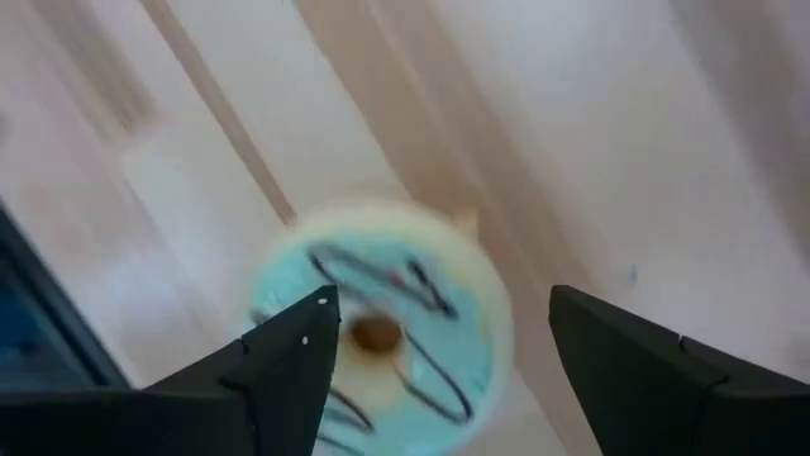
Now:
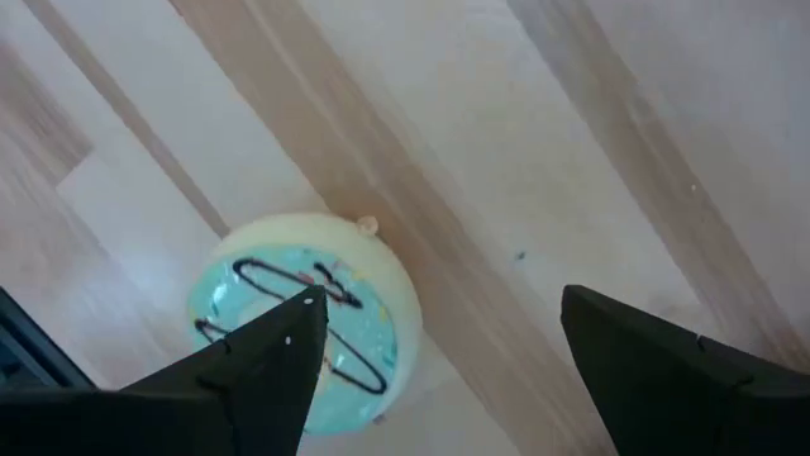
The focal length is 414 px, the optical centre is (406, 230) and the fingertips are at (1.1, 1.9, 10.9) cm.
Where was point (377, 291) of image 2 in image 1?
[480, 302]
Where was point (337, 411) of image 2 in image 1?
[406, 437]
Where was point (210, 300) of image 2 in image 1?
[273, 289]
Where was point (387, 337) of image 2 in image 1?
[482, 357]
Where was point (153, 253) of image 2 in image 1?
[209, 232]
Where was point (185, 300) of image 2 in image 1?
[240, 287]
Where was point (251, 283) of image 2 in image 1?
[328, 274]
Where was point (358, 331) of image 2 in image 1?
[449, 346]
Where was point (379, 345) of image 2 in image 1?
[470, 365]
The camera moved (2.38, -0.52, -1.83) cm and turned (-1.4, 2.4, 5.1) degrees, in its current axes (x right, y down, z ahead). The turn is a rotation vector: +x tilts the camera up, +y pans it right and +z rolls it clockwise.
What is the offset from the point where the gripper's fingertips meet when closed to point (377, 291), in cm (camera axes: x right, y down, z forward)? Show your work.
Match in image 1: (480, 302)
Lens distortion: small
Without the rotation = (480, 302) rotated by (1.4, -2.4, -5.1) degrees = (468, 285)
Parallax in x = 468 − 377 = 91 px
Pixels from centre = 468 − 406 = 62 px
Depth = (focal length × move right − pixels from centre × move ahead) ÷ parallax = (414 × 2.38 − 62 × (-1.83)) ÷ 91 = (985.32 − (-113.46)) ÷ 91 = 1098.78 ÷ 91 = 12.1 cm
Right of the camera = (x − centre x) × depth ÷ focal length = (377 − 406) × 12.1 ÷ 414 = -0.8 cm
Down from the camera = (y − centre y) × depth ÷ focal length = (291 − 230) × 12.1 ÷ 414 = 1.8 cm
From the fingertips = (right, down, depth) − fingertips = (-0.8, 1.8, 12.1) − (1.1, 1.9, 10.9) = (-1.9, -0.1, 1.2) cm
Is that point where the fingertips would close? maybe
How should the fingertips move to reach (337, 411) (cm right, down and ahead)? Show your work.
Match in image 1: (406, 437)
Lens distortion: small
Without the rotation = (406, 437) rotated by (1.4, -2.4, -5.1) degrees = (407, 424)
Parallax in x = 407 − 337 = 70 px
Pixels from centre = 407 − 406 = 1 px
Depth = (focal length × move right − pixels from centre × move ahead) ÷ parallax = (414 × 2.38 − 1 × (-1.83)) ÷ 70 = (985.32 − (-1.83)) ÷ 70 = 987.15 ÷ 70 = 14.1 cm
Right of the camera = (x − centre x) × depth ÷ focal length = (337 − 406) × 14.1 ÷ 414 = -2.4 cm
Down from the camera = (y − centre y) × depth ÷ focal length = (411 − 230) × 14.1 ÷ 414 = 6.2 cm
From the fingertips = (right, down, depth) − fingertips = (-2.4, 6.2, 14.1) − (1.1, 1.9, 10.9) = (-3.5, 4.3, 3.2) cm
Is that point where the fingertips would close? no
